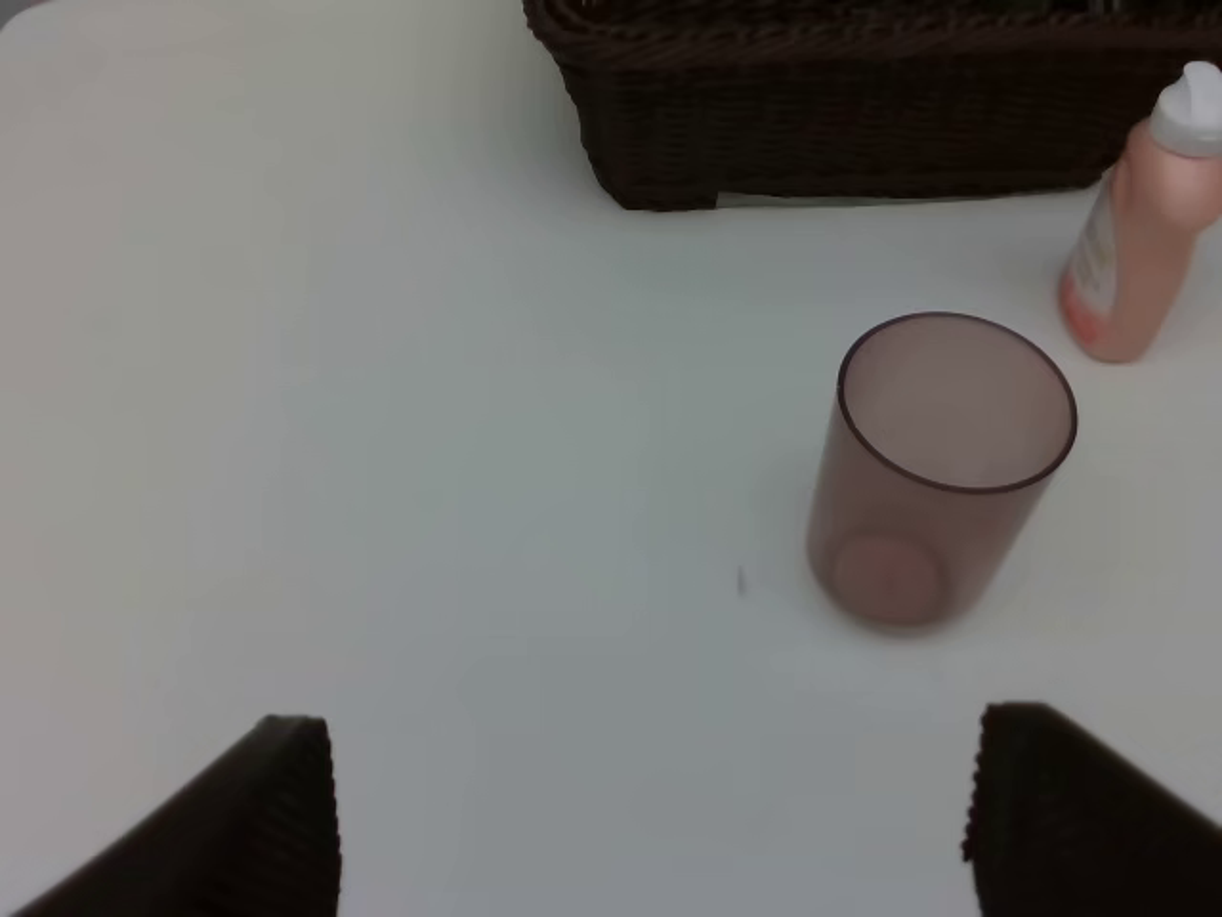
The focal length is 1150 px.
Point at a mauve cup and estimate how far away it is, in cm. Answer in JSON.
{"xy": [951, 430], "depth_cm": 37.7}
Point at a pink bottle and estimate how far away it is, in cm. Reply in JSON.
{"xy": [1159, 195], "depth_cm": 42.0}
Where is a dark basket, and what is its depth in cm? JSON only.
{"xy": [707, 100], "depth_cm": 46.9}
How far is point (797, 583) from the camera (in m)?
0.416
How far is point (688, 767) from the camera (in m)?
0.375
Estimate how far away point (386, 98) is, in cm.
57.4
